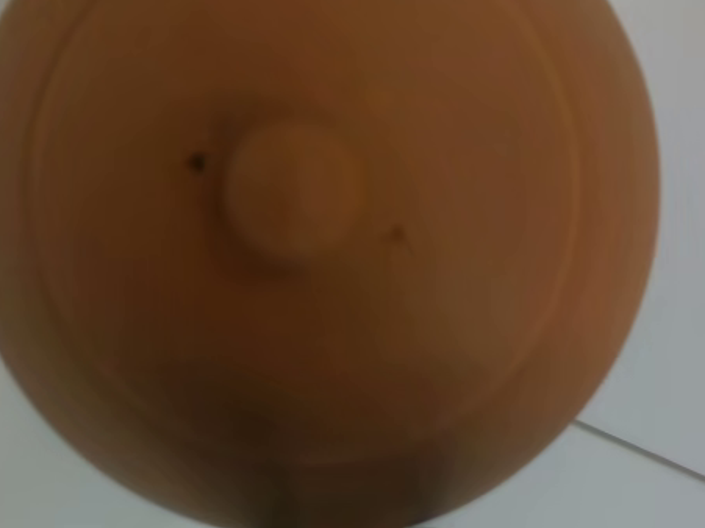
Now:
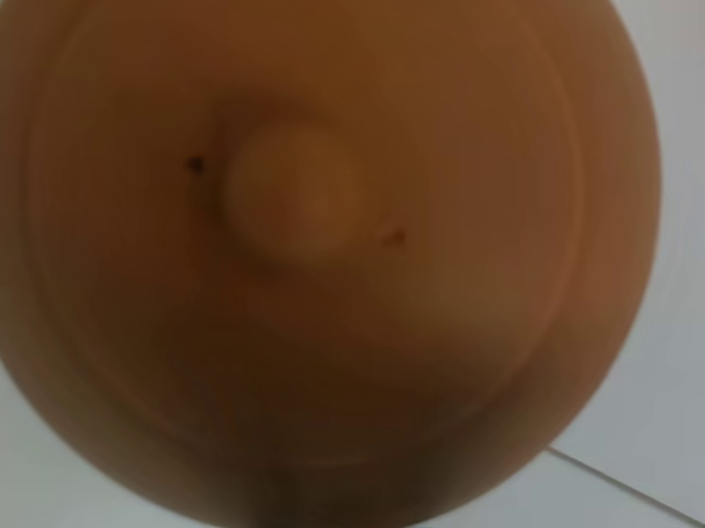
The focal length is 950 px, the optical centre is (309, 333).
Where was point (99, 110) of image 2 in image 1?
[29, 68]
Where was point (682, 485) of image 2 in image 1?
out of view
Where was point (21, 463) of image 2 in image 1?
[64, 475]
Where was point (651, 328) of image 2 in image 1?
out of view
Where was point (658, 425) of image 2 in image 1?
out of view
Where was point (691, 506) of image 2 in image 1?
out of view
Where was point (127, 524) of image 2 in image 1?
out of view
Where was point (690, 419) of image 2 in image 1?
out of view
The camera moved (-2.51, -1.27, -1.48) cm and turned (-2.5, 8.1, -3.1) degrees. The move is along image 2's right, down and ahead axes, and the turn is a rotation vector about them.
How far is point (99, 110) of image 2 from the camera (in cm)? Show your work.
In image 1: (29, 68)
Lens distortion: small
Corrected for the turn = (29, 68) rotated by (2.5, -8.1, 3.1) degrees = (-112, -13)
Shift in x = -112 - 99 = -211 px
Pixels from centre = -112 - 309 = -421 px
Depth = (focal length · move right - pixels from centre · move ahead) / shift = (950 · (-2.51) - (-421) · (-1.48)) / (-211) = (-2384.5 - 623.08) / (-211) = -3007.58 / (-211) = 14.3 cm
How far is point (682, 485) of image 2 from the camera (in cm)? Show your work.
In image 1: out of view, so can't triangulate
Depth by eye ≈ 47.4 cm
